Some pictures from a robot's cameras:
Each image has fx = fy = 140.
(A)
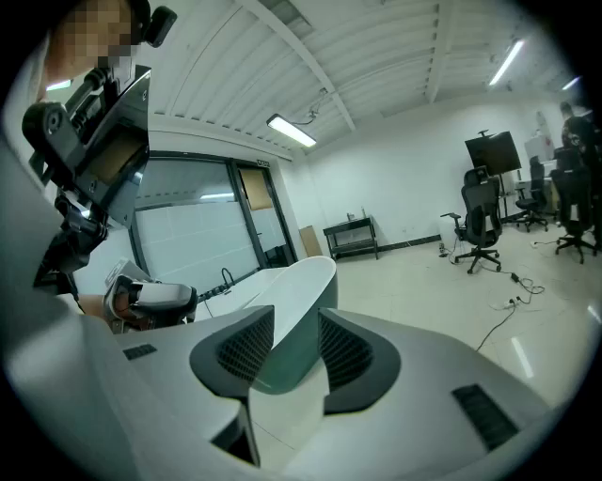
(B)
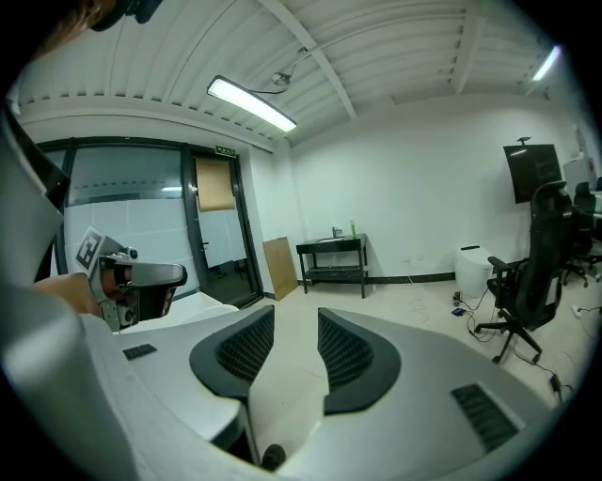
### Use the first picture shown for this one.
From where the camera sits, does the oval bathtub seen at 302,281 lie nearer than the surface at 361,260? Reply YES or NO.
YES

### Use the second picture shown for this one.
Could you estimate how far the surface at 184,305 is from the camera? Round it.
Approx. 1.2 m

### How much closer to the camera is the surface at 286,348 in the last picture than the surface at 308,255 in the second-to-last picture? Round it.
1.8 m

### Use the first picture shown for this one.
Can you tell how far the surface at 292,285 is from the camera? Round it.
Approx. 1.5 m

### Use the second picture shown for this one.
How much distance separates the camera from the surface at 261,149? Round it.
Approx. 2.2 m

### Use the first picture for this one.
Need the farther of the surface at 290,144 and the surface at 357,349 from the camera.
The surface at 290,144

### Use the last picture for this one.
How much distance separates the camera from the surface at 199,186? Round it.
Approx. 1.7 m

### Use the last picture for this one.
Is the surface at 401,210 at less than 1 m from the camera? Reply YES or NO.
NO

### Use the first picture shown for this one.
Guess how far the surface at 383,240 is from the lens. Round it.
Approx. 2.7 m

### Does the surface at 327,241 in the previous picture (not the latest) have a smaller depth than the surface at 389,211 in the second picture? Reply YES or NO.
NO

